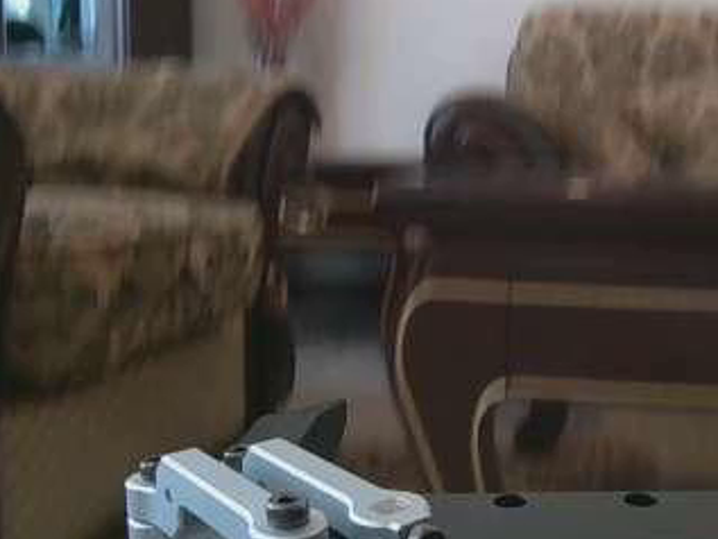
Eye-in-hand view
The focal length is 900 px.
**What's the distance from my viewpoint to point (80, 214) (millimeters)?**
Around 1124 millimeters.

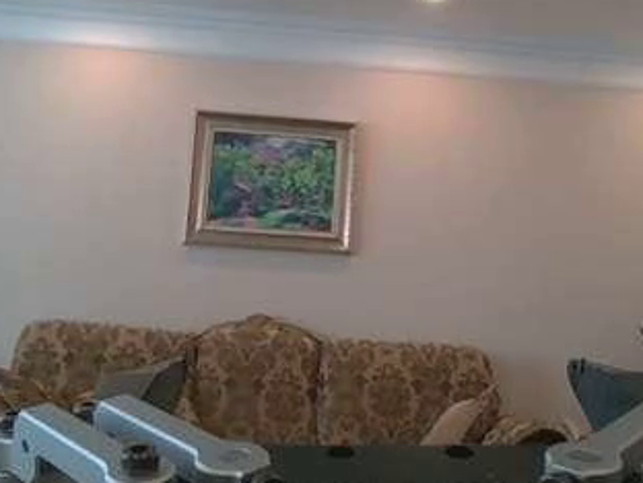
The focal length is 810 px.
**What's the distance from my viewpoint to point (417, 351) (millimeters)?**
Around 3521 millimeters.

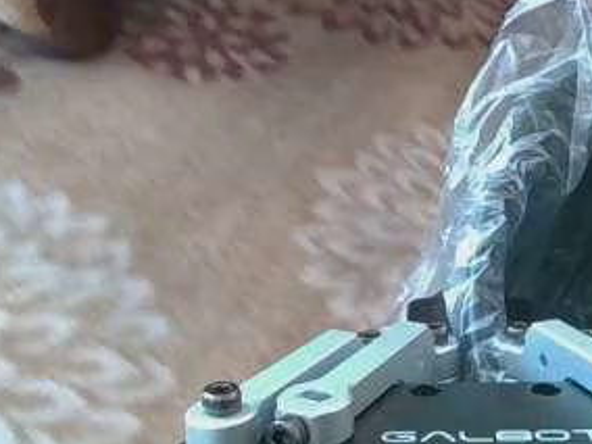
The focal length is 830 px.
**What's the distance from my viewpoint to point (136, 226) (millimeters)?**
Around 822 millimeters.

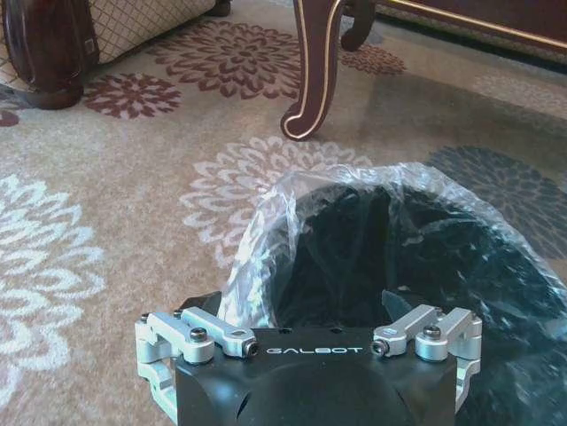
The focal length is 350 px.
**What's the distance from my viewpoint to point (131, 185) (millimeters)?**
Around 614 millimeters.

